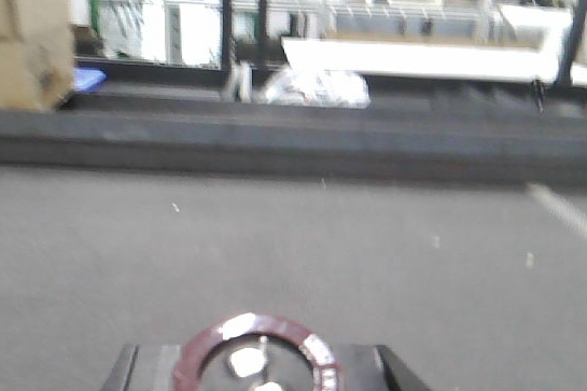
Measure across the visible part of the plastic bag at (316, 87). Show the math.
Real span ≈ 27.4 cm
Edges: (265, 85), (368, 90)
Span in pixels = √((368 − 265)² + (90 − 85)²) = 103 px
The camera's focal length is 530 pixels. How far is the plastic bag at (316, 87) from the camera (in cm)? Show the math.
Distance = focal length × real span ÷ span in pixels = 530 × 27.4 ÷ 103 = 141.0 cm
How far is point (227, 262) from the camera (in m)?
0.54
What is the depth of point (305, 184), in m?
0.72
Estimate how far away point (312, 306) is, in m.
0.48
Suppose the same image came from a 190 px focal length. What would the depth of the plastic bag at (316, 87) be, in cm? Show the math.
Distance = focal length × real span ÷ span in pixels = 190 × 27.4 ÷ 103 = 50.5 cm
